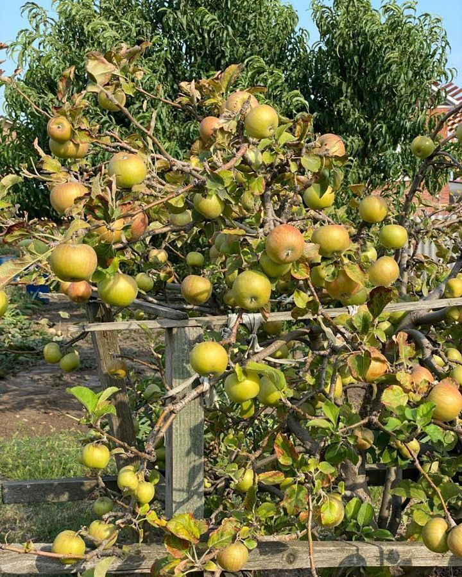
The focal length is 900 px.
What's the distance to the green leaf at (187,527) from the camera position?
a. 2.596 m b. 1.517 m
b
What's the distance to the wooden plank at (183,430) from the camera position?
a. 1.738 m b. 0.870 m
a
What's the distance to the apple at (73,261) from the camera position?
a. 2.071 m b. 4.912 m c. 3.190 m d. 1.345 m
d
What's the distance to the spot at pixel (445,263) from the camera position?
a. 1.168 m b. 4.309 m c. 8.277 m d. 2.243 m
d
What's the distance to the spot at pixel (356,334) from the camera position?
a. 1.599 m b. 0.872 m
a
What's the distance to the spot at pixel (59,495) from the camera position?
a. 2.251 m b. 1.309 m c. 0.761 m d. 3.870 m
a
